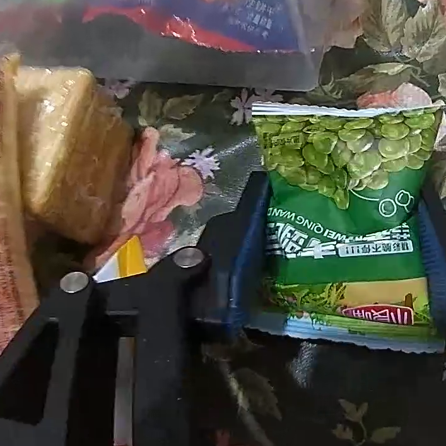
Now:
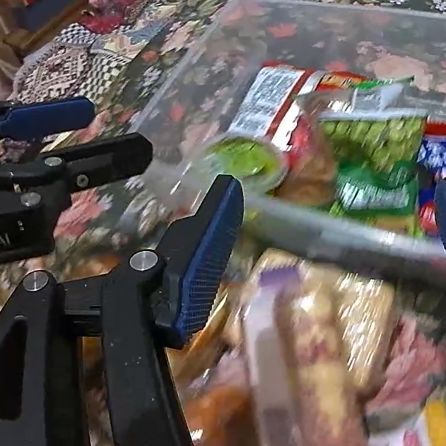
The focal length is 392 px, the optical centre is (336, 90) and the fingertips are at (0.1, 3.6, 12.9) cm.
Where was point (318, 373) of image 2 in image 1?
out of view
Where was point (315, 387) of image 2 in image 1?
out of view
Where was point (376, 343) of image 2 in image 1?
[62, 145]
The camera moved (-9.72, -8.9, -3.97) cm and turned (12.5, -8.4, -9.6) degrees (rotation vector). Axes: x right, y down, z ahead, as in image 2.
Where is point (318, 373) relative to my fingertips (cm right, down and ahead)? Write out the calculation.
Same point in image 1: out of view, so can't triangulate
Depth by eye ≈ 12.6 cm
Right of the camera ≈ -0.7 cm
Down from the camera ≈ 11.3 cm
From the fingertips = (right, down, depth) - fingertips = (-0.7, 11.3, 12.6) - (0.1, 3.6, 12.9) = (-0.8, 7.7, -0.3) cm
Between the fingers? no
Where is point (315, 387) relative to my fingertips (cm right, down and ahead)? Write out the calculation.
Same point in image 1: out of view, so can't triangulate
Depth by eye ≈ 12.3 cm
Right of the camera ≈ -0.8 cm
Down from the camera ≈ 11.9 cm
From the fingertips = (right, down, depth) - fingertips = (-0.8, 11.9, 12.3) - (0.1, 3.6, 12.9) = (-0.9, 8.3, -0.6) cm
Between the fingers? no
